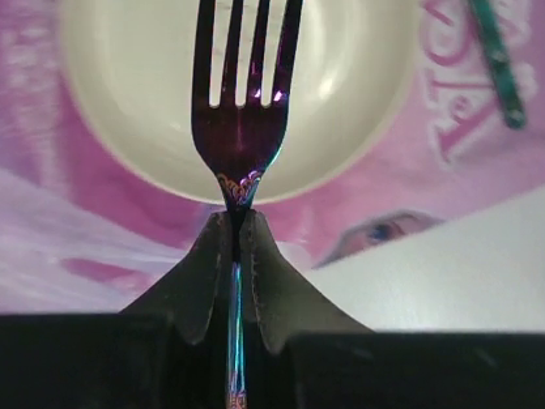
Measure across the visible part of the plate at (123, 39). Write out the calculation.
Actual size ≈ 20.9 cm
Edges: (59, 23), (417, 23)
Size in the image = 417 − 59 = 358 px
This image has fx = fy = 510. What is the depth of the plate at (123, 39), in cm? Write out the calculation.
Distance = focal length × actual size ÷ size in the image = 510 × 20.9 ÷ 358 = 29.8 cm
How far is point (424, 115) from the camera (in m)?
0.335
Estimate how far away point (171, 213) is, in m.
0.332
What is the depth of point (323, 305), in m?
0.081
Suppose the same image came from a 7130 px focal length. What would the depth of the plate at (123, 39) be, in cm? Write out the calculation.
Distance = focal length × actual size ÷ size in the image = 7130 × 20.9 ÷ 358 = 416.2 cm
